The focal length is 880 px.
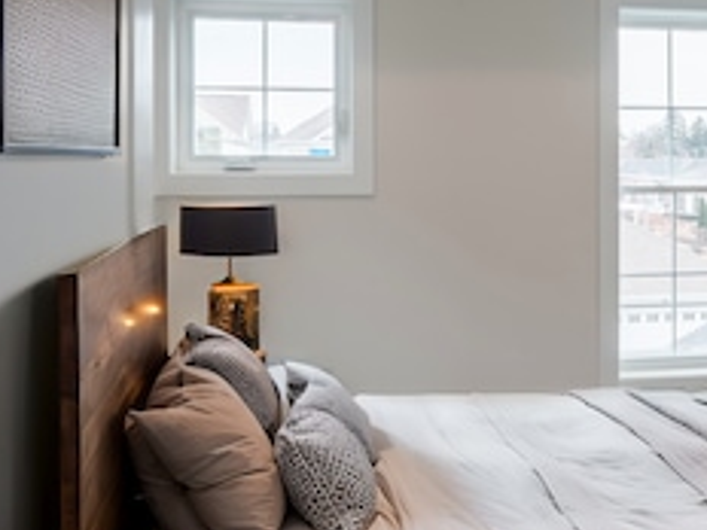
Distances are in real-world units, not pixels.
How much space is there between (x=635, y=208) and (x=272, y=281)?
68.7 inches

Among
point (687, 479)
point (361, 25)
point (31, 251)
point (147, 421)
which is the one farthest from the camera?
point (361, 25)

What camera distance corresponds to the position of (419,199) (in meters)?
3.88

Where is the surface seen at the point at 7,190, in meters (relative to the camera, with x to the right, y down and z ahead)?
(-0.49, -0.11, 1.31)

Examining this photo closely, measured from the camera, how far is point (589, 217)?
3.97 metres

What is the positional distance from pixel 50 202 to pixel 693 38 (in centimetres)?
347

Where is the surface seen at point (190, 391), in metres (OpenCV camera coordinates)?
(-0.34, 0.26, 1.96)

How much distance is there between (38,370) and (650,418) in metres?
1.90

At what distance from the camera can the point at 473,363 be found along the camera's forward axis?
3973 mm

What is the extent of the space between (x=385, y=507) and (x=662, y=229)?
102 inches

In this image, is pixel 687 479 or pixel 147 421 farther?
pixel 687 479

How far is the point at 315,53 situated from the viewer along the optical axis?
12.6 ft

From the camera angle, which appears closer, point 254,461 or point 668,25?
point 254,461

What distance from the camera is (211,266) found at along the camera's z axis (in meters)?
3.84

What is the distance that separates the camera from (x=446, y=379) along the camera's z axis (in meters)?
3.96

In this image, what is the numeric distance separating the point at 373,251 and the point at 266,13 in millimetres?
1146

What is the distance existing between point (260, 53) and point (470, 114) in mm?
969

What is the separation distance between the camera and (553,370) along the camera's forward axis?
4014mm

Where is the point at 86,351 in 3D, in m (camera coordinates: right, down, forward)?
(-0.42, 0.13, 1.49)

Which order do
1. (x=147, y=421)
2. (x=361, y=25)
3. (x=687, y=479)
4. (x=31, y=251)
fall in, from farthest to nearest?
(x=361, y=25), (x=687, y=479), (x=147, y=421), (x=31, y=251)

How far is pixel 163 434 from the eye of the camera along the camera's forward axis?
1.82 metres

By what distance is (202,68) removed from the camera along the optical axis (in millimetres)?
3831

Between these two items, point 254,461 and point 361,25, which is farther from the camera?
point 361,25
